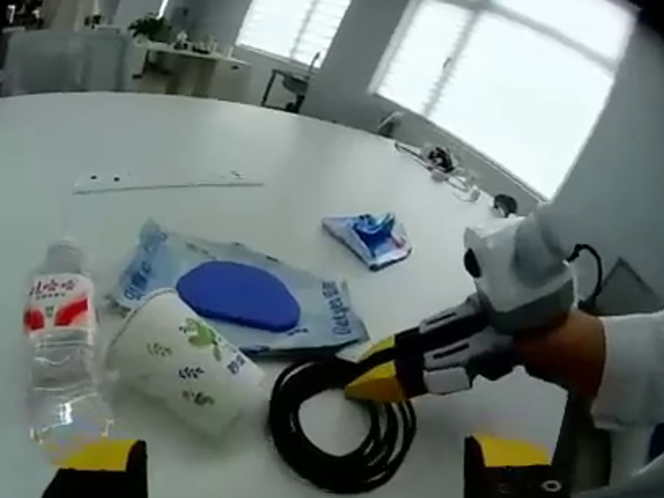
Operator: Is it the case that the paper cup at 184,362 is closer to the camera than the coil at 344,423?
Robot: Yes
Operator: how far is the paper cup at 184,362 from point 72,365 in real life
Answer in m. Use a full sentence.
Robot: Measured point to point, point 72,365 and the paper cup at 184,362 are 0.063 m apart.
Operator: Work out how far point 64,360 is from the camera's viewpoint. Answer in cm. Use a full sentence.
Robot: The estimated depth of point 64,360 from the camera is 12.9 cm.
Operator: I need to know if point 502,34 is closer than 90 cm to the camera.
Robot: No
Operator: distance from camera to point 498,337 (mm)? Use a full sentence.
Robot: Point 498,337 is at a depth of 205 mm.
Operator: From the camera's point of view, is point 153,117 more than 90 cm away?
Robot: No
